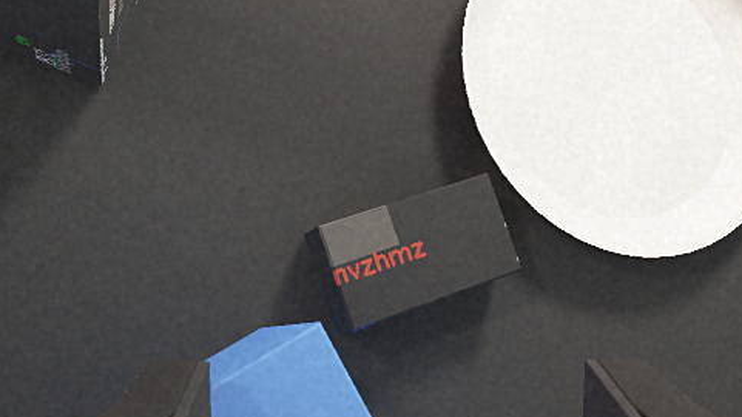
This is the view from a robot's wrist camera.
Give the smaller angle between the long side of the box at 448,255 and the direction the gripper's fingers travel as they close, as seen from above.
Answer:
19 deg
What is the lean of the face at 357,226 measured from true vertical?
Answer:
89 deg
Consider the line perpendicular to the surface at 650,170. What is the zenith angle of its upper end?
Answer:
0 deg
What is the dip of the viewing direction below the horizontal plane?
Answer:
70 deg
